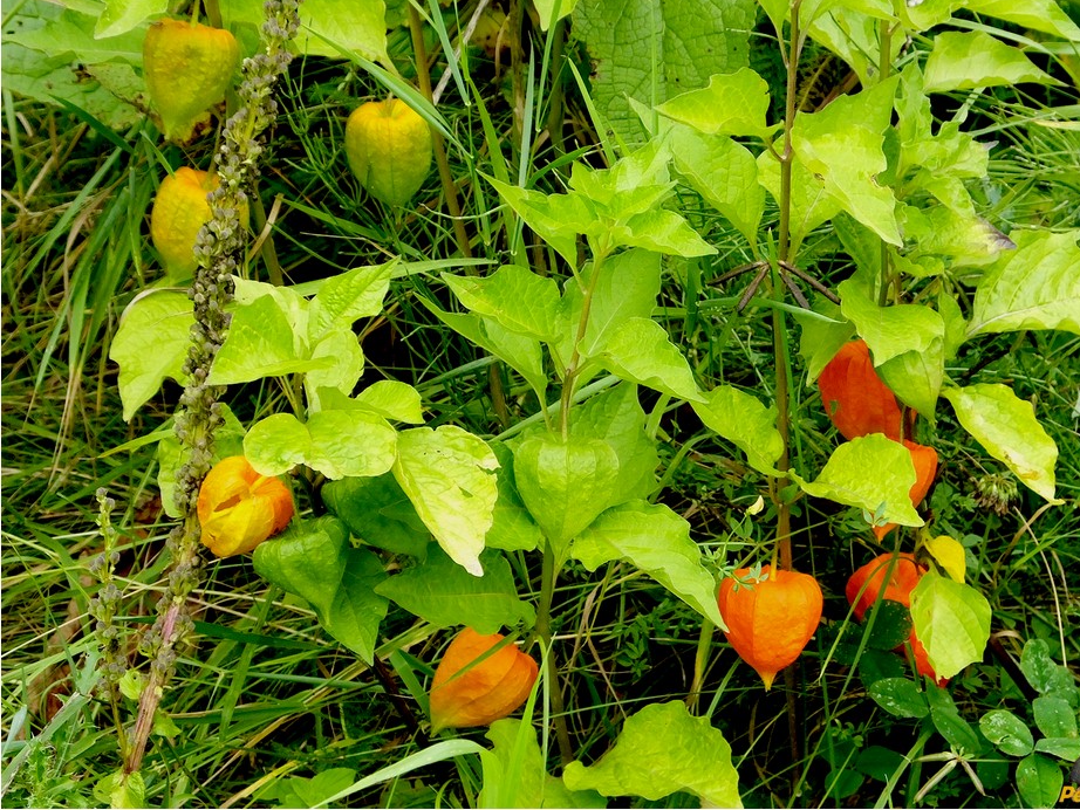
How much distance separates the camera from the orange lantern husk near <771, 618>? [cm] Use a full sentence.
The distance between the camera and the orange lantern husk near <771, 618> comes out to 72.9 cm.
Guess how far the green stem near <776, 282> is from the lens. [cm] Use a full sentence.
In this image, the depth of the green stem near <776, 282> is roughly 76.5 cm.
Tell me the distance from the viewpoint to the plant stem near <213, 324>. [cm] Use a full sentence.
Seen from the camera, the plant stem near <213, 324> lies at a depth of 69.8 cm.
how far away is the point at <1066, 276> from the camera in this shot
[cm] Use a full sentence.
Measured from the camera, the point at <1066, 276> is 76.2 cm away.
